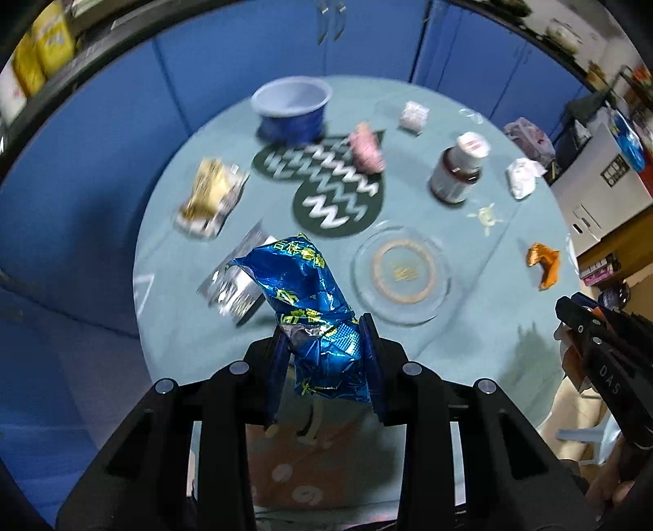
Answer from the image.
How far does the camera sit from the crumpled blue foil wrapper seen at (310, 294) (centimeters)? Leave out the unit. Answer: 10.4
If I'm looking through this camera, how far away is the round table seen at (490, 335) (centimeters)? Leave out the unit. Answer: 18.7
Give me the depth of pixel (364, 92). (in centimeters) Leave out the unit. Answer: 32.9
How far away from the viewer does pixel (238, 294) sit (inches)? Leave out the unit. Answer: 7.8
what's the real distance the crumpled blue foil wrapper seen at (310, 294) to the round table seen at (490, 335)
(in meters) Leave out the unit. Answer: 0.183
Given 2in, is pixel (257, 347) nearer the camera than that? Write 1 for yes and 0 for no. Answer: 0
